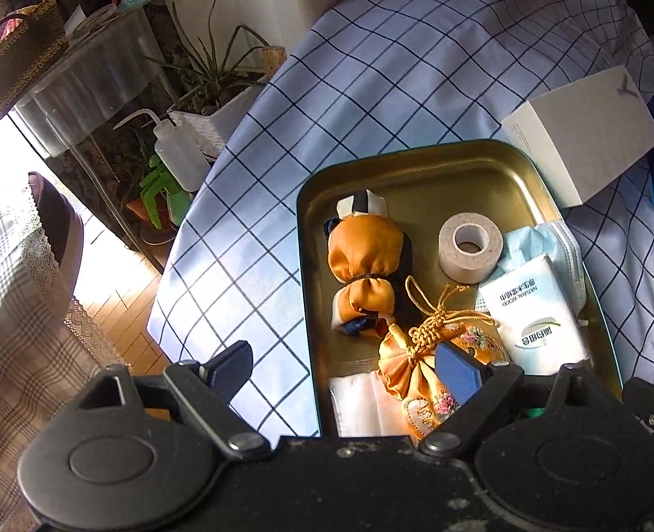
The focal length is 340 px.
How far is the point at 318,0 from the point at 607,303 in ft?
1.42

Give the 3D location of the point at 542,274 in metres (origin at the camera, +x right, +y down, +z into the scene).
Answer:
(0.130, 0.005, 0.173)

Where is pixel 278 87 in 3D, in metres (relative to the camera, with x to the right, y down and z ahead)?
(-0.052, -0.185, 0.312)

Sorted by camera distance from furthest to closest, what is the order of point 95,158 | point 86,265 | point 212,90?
point 86,265 → point 95,158 → point 212,90

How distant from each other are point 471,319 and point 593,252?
0.15m

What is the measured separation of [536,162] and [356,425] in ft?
0.81

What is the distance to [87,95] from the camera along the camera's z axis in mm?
392

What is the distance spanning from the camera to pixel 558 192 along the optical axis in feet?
0.73

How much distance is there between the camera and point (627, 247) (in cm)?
21.6

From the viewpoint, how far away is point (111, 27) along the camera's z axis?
1.142 ft

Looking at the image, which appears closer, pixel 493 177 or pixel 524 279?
pixel 524 279

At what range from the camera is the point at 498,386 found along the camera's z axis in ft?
0.26

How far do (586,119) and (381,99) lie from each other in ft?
0.64

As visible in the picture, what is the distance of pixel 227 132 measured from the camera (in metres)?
0.44

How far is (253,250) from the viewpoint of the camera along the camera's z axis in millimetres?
295

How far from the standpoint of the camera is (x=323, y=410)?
0.634ft

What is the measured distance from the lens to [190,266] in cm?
30.7

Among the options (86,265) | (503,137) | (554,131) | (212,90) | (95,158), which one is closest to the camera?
(554,131)

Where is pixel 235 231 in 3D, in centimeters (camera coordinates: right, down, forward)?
(-8.7, -3.3, 31.1)

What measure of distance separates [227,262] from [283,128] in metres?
0.14

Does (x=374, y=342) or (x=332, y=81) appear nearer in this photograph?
(x=374, y=342)

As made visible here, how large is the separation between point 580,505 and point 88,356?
0.73 meters

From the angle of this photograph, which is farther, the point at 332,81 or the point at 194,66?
the point at 194,66
